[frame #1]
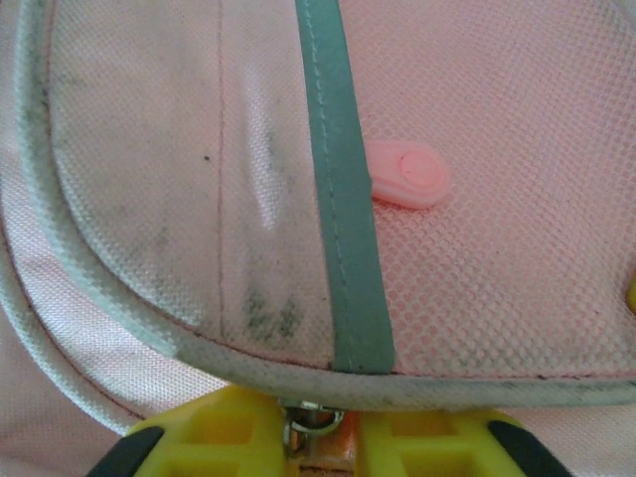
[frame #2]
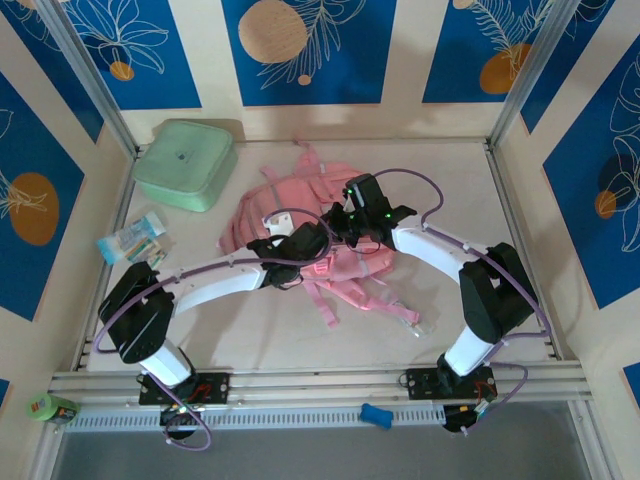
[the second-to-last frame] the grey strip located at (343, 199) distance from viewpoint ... 7.2 centimeters
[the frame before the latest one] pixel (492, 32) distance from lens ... 9.9 centimeters
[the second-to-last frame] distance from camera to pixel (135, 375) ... 9.0 centimeters
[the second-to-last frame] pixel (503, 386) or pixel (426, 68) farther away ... pixel (426, 68)
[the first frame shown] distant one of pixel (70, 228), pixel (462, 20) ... pixel (462, 20)
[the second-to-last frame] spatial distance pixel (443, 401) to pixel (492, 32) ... 9.1 centimeters
